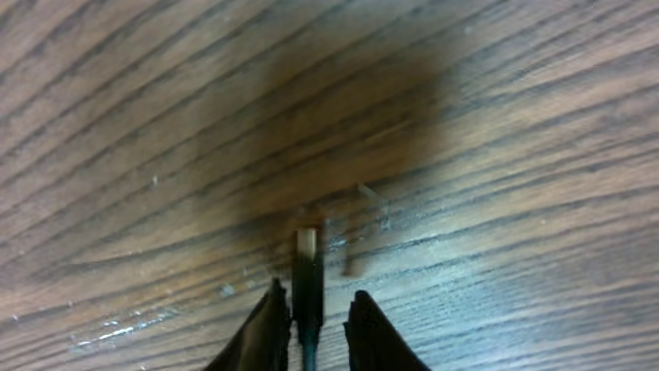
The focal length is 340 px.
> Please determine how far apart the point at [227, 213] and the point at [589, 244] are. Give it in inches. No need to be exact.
4
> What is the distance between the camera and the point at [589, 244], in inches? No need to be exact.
4
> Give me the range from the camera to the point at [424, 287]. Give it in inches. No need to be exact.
4
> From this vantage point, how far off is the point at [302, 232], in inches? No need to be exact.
4
